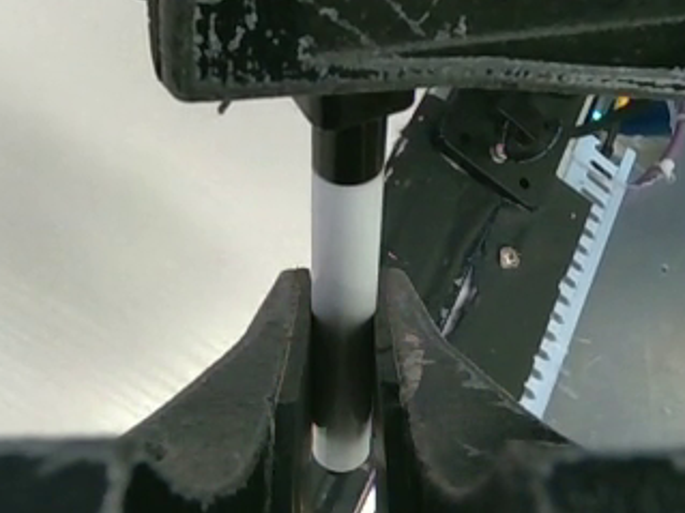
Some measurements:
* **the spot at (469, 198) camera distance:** 42.0 cm
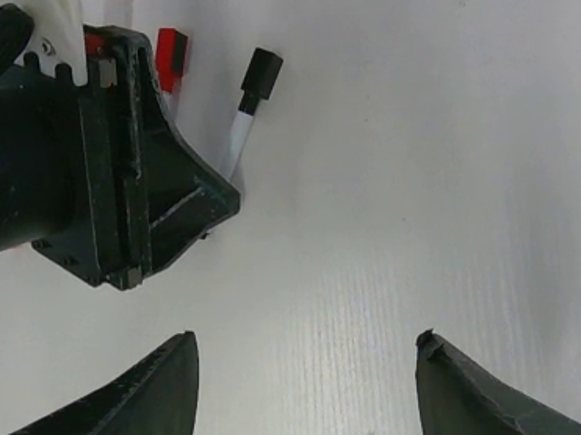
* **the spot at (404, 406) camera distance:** 28.6 cm
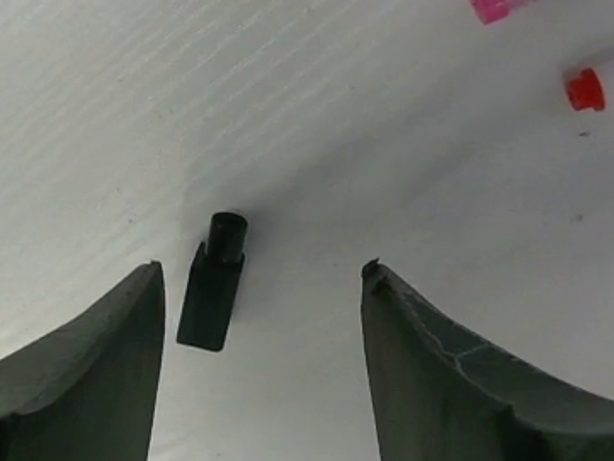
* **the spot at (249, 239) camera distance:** 16.5 cm
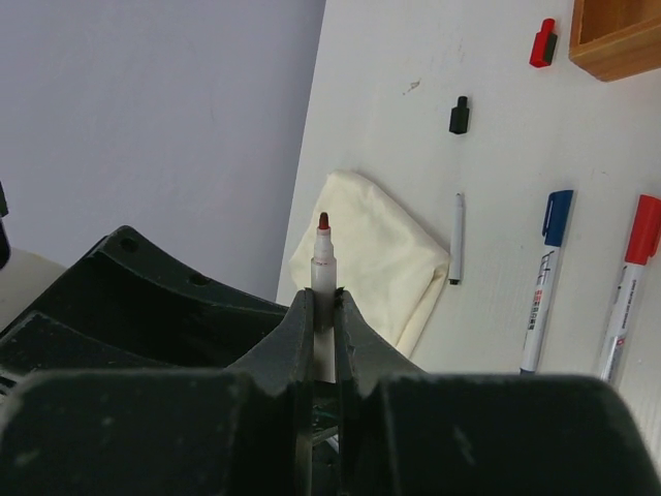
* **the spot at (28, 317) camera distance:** 13.1 cm
